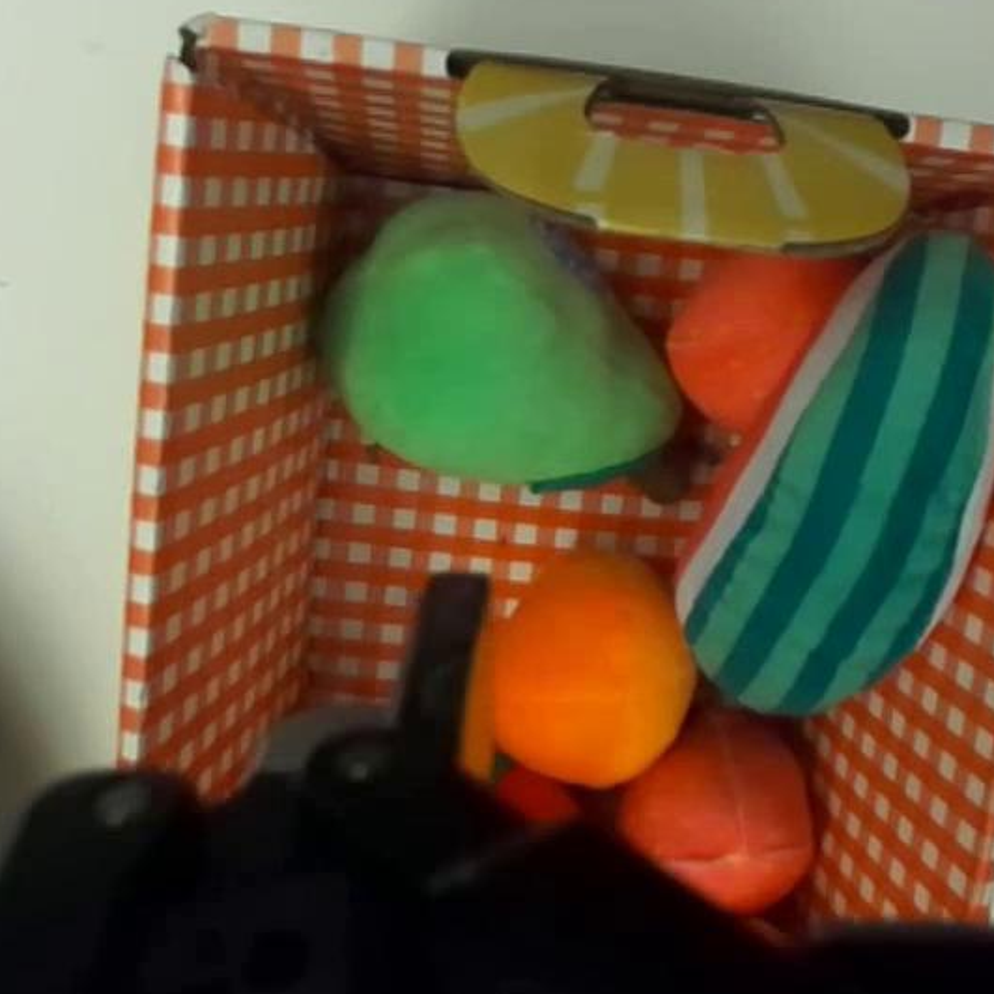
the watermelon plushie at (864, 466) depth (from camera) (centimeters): 26.7
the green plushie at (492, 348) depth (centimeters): 28.8
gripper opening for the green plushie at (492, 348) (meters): 0.062
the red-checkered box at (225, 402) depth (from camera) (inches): 10.9
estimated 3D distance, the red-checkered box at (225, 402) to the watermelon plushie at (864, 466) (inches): 5.1
